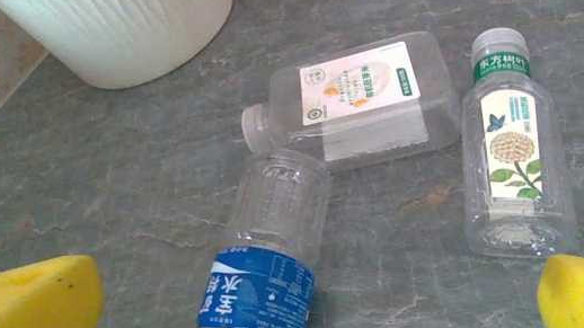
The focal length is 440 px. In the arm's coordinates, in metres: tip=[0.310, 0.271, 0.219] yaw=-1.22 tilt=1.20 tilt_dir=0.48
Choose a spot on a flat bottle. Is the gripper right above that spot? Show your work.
Flat bottle: pixel (353, 108)
Where the gripper would land: below the image
Gap right in the image ≈ -0.020 m
Gap up in the image ≈ 0.177 m
Image right, in the arm's axes = (cos(yaw), sin(yaw)) = (cos(-1.22), sin(-1.22)) = (0.344, -0.939)
Image up, in the arm's axes = (-sin(yaw), cos(yaw)) = (0.939, 0.344)
Move = gap right × image right + gap up × image up = -0.020 × (0.344, -0.939) + 0.177 × (0.939, 0.344) = (0.159, 0.080) m
Goal = tip + move = (0.310, 0.271) + (0.159, 0.080) = (0.469, 0.351) m
Distance to move = √(0.159² + 0.080²) = 0.178 m
Lined up (within 0.02 m)? 0.178 ≥ 0.02, so no
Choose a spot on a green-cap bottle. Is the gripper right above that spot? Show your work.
Green-cap bottle: pixel (515, 152)
Where the gripper would land: below the image
Gap right in the image ≈ 0.074 m
Gap up in the image ≈ 0.115 m
Image right, in the arm's axes = (cos(yaw), sin(yaw)) = (cos(-1.22), sin(-1.22)) = (0.344, -0.939)
Image up, in the arm's axes = (-sin(yaw), cos(yaw)) = (0.939, 0.344)
Move = gap right × image right + gap up × image up = 0.074 × (0.344, -0.939) + 0.115 × (0.939, 0.344) = (0.133, -0.030) m
Goal = tip + move = (0.310, 0.271) + (0.133, -0.030) = (0.443, 0.241) m
Distance to move = √(0.133² + (-0.030)²) = 0.136 m
Lined up (within 0.02 m)? 0.136 ≥ 0.02, so no
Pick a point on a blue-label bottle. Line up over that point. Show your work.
Blue-label bottle: pixel (270, 272)
Where the gripper would land: below the image
Gap right in the image ≈ -0.074 m
Gap up in the image ≈ 0.061 m
Image right, in the arm's axes = (cos(yaw), sin(yaw)) = (cos(-1.22), sin(-1.22)) = (0.344, -0.939)
Image up, in the arm's axes = (-sin(yaw), cos(yaw)) = (0.939, 0.344)
Move = gap right × image right + gap up × image up = -0.074 × (0.344, -0.939) + 0.061 × (0.939, 0.344) = (0.032, 0.090) m
Goal = tip + move = (0.310, 0.271) + (0.032, 0.090) = (0.342, 0.361) m
Distance to move = √(0.032² + 0.090²) = 0.096 m
Lined up to begin with (within 0.02 m)? 0.096 ≥ 0.02, so no
